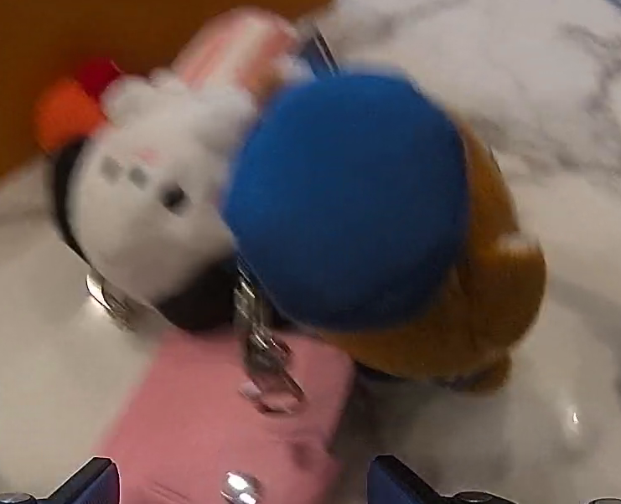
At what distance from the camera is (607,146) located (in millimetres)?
262

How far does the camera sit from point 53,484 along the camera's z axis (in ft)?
0.613

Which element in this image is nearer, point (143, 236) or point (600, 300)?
point (143, 236)

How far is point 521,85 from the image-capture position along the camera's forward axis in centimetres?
29.3

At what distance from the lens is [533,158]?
0.853 ft

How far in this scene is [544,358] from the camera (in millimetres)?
201

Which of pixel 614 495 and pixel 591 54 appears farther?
pixel 591 54

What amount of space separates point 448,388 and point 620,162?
0.465ft

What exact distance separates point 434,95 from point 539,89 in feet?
0.178

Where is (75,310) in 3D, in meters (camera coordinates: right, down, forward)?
(-0.091, 0.022, 0.233)

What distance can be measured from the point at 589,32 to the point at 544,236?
0.549ft

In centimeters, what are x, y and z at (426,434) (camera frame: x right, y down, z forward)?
(3.7, 5.6, 18.8)

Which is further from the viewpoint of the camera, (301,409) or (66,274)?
(66,274)

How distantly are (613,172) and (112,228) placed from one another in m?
0.208

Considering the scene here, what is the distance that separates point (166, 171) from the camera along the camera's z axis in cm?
16.3

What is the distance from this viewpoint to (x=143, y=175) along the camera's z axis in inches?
6.42

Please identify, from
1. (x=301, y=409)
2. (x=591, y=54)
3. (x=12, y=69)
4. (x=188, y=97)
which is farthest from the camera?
(x=591, y=54)

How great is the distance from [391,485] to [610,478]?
0.315 ft

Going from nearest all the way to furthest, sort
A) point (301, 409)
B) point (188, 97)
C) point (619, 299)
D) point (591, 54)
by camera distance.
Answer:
point (301, 409)
point (188, 97)
point (619, 299)
point (591, 54)

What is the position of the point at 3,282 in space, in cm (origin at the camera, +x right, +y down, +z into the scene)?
(-13.1, 1.1, 24.6)

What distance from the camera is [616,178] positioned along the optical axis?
0.250 m

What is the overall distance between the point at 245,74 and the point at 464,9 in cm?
21.0

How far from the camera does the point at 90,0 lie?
0.807 feet
